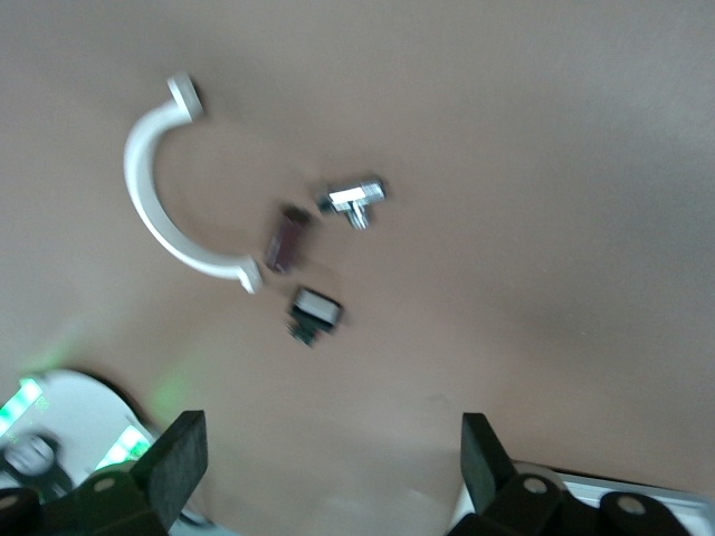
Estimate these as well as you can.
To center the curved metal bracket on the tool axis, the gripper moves 5.6 in to the left and 7.0 in up.
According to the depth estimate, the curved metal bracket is 14.1 in from the camera.
